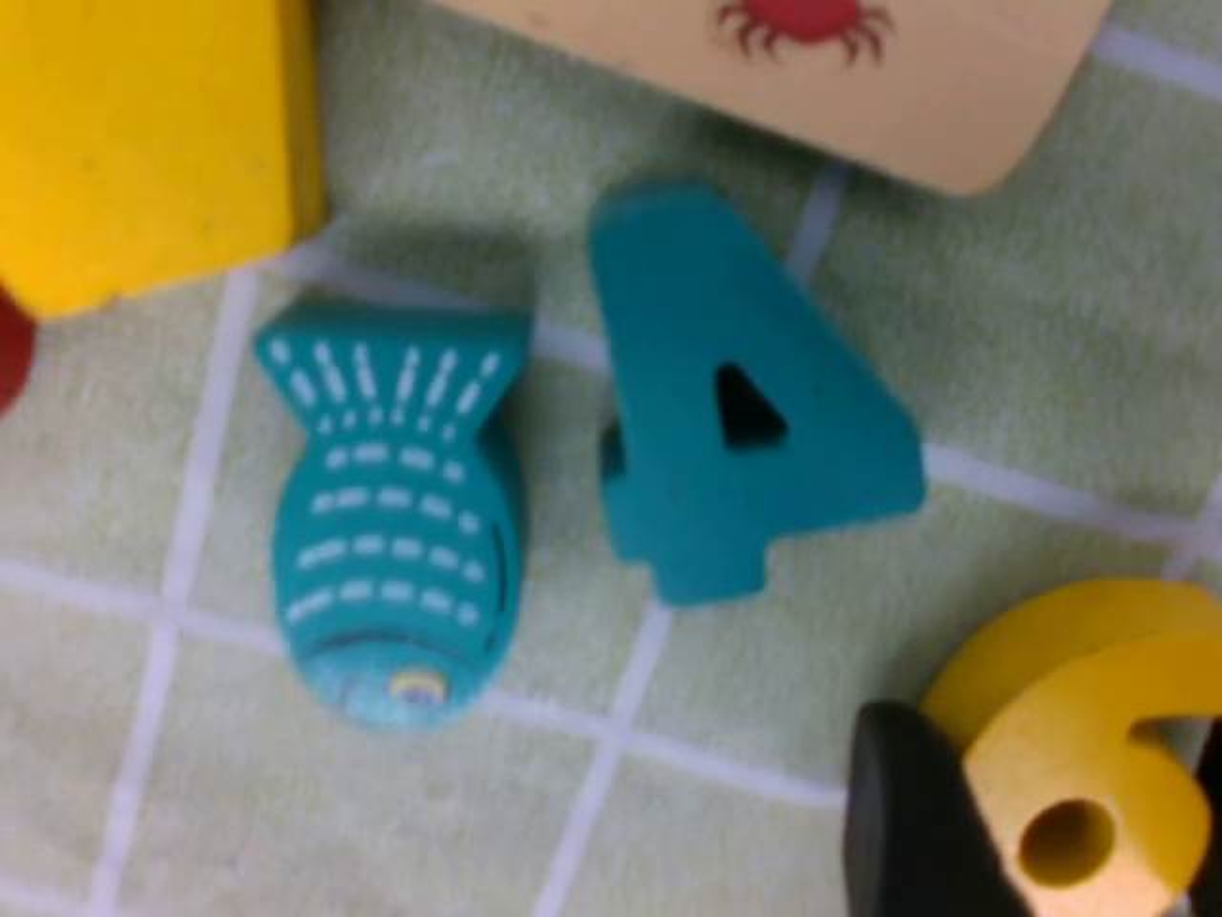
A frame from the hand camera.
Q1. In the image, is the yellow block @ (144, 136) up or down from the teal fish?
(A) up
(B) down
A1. A

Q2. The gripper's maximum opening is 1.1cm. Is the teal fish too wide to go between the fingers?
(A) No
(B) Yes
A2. B

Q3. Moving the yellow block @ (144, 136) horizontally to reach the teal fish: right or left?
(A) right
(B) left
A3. A

